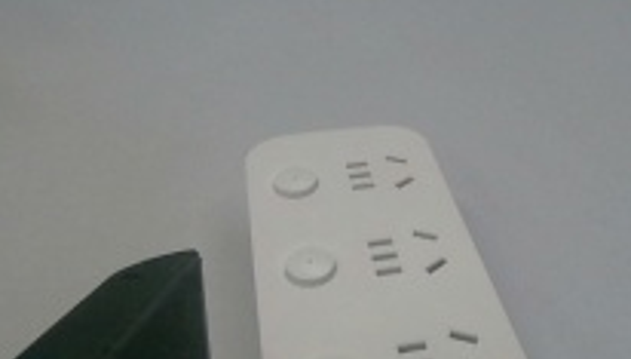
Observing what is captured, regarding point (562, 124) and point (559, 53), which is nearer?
point (562, 124)

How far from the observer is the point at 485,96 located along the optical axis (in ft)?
1.104

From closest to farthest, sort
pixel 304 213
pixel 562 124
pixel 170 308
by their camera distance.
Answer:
pixel 170 308, pixel 304 213, pixel 562 124

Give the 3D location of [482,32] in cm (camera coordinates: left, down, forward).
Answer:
(-10.0, -8.7, 39.6)

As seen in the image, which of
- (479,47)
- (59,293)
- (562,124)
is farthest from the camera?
(479,47)

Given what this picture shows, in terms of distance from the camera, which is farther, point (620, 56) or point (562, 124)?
point (620, 56)

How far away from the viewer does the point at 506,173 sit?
0.283m

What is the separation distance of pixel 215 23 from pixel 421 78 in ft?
0.448

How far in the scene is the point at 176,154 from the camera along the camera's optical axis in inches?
12.02

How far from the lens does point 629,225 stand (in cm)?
25.1

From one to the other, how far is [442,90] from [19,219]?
0.662 feet

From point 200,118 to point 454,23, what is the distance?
0.173 meters

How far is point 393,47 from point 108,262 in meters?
0.208

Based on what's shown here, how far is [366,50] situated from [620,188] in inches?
6.58

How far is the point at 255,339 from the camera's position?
217 mm

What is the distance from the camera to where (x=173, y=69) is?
14.64 inches

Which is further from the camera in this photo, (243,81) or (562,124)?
(243,81)

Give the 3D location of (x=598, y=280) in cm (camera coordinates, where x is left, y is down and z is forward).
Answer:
(-10.3, 3.6, 22.8)

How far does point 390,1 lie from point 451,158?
18.1cm

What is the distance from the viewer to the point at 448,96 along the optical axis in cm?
33.8

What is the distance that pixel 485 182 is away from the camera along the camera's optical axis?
27.8 cm

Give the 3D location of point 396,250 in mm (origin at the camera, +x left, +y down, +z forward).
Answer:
(-25, 21, 199)

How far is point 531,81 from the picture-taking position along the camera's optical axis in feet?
1.137
